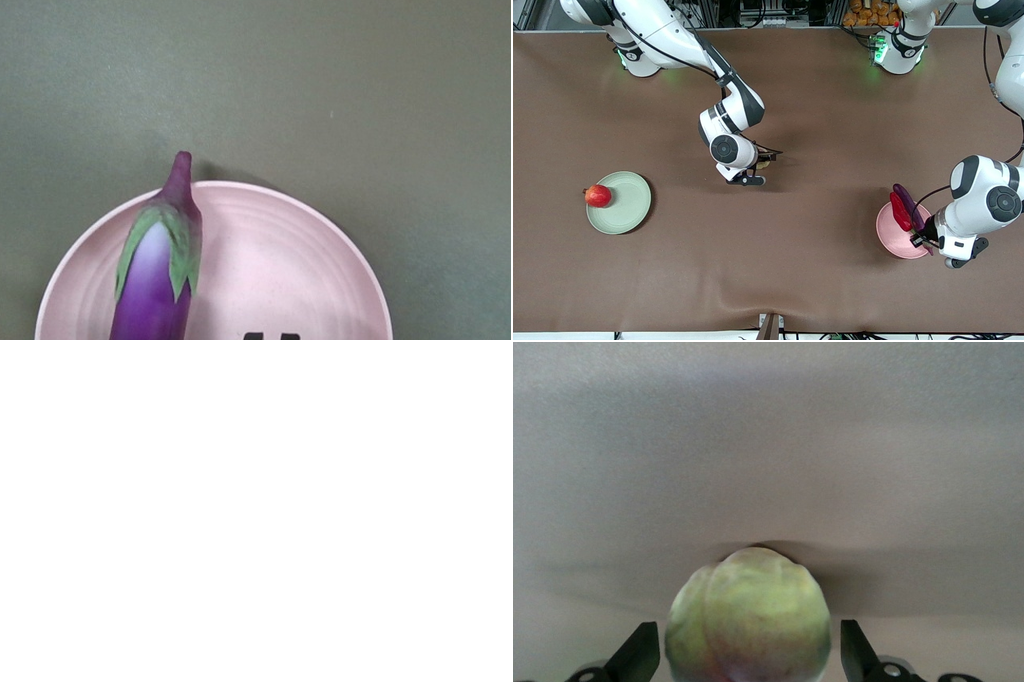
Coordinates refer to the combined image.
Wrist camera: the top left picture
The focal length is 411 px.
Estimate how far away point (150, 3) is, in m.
0.229
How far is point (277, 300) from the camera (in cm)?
25.1
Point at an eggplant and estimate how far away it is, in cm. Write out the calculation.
Position in the image: (153, 304)
Endpoints: (115, 275), (195, 287)
Size in the image = sqrt((195 - 115)^2 + (287 - 275)^2) = 81 px
Actual size ≈ 3.8 cm
Distance from the camera = focal length * actual size / size in the image = 411 * 3.8 / 81 = 19.3 cm
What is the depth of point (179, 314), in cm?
19.8
